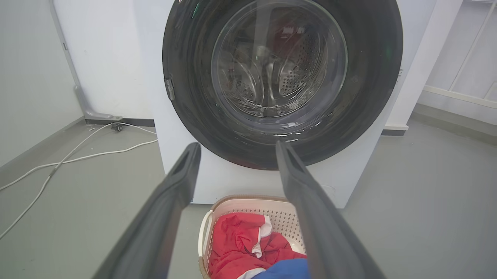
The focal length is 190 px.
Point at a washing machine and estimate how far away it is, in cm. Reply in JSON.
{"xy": [270, 71], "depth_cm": 46.8}
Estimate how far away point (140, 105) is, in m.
1.096
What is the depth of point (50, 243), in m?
0.539
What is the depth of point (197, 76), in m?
0.416
